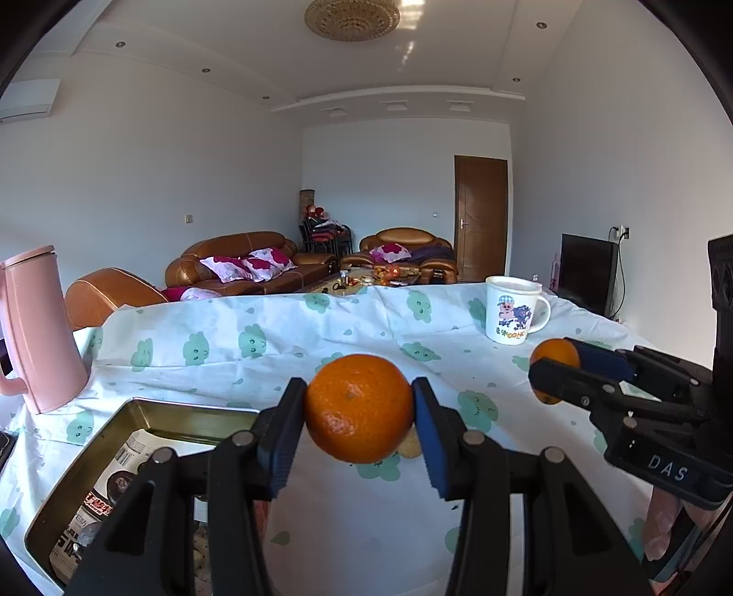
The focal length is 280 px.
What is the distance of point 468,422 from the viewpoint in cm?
24.4

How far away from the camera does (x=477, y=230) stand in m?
4.03

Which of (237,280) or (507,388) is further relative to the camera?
(237,280)

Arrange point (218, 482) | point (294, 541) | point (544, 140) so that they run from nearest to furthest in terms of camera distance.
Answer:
point (218, 482) → point (294, 541) → point (544, 140)

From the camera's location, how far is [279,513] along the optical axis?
0.15m

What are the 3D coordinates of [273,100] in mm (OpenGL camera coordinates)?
(-1228, 3065, -3023)

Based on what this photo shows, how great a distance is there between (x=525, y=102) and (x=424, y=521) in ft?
14.19

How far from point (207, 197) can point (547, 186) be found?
3.83m

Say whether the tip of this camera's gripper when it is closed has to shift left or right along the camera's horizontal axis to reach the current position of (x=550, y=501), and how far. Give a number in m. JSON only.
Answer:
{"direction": "right", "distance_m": 0.049}

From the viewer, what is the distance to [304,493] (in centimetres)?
17.5

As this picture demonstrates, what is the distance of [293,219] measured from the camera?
4.42 m

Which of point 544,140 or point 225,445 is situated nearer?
point 225,445

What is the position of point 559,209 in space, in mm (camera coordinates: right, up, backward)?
(2015, 1051, -2144)

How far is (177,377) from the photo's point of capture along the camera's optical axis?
31.7cm

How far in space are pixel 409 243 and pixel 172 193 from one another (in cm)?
316.2

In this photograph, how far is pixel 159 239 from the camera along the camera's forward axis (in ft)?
7.01

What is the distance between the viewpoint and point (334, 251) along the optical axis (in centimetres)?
421.6

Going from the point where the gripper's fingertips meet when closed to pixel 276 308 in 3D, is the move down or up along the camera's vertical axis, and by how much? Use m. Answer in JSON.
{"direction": "up", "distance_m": 0.043}

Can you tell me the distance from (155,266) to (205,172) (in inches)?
48.67

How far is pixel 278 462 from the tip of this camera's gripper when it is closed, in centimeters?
6.4

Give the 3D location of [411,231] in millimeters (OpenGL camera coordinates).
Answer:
(779, 1228, -4006)

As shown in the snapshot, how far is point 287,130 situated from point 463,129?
9.519 feet

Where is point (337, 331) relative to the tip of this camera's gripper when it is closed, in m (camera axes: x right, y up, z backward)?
(-0.033, 0.007, -0.309)

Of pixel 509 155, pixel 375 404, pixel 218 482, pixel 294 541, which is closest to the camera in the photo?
pixel 218 482

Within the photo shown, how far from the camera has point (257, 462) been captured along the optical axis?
0.07 m

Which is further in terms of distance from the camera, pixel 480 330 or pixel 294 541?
pixel 480 330

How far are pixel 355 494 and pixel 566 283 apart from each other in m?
2.20
